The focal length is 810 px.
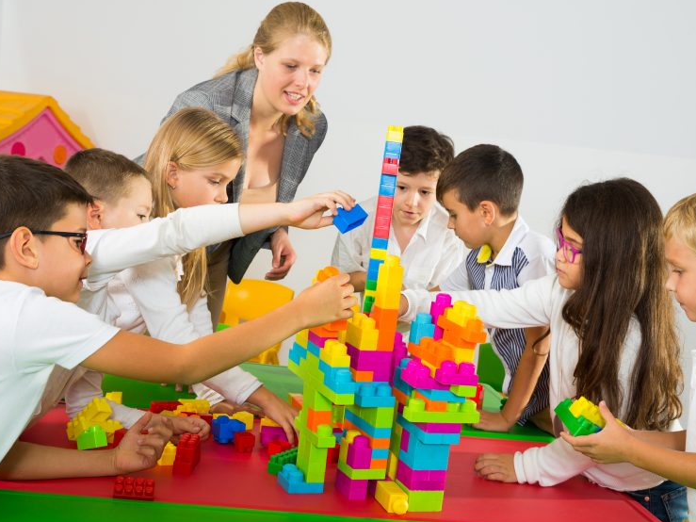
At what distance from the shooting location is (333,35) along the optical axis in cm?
362

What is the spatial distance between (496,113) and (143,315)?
248cm

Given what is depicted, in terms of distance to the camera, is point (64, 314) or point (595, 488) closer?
point (64, 314)

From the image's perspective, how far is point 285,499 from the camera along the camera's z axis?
1.25m

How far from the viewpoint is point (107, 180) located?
1723mm

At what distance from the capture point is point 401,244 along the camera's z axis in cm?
250

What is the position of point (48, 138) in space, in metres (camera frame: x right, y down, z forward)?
(-1.25, -0.51, 3.35)

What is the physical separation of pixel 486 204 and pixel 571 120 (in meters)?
1.75

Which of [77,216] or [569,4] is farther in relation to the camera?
[569,4]

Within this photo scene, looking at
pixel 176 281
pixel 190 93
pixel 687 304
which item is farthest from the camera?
pixel 190 93

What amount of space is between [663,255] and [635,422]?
0.33 m

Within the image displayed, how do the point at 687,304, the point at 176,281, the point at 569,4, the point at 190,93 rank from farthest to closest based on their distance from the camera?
the point at 569,4, the point at 190,93, the point at 176,281, the point at 687,304

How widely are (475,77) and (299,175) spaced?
4.75 feet

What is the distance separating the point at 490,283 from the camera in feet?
7.16

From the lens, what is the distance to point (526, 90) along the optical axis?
3672mm

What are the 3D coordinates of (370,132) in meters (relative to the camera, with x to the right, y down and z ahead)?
(0.10, -0.58, 3.65)

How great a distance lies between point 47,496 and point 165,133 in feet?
3.26

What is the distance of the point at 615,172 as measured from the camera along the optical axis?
3.74 meters

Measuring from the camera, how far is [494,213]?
2152 mm

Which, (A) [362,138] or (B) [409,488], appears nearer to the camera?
(B) [409,488]

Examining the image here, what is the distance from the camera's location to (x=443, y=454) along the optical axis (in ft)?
4.08

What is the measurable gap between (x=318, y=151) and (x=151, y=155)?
68.7 inches

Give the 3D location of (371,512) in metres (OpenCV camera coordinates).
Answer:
(0.04, 0.38, 1.24)
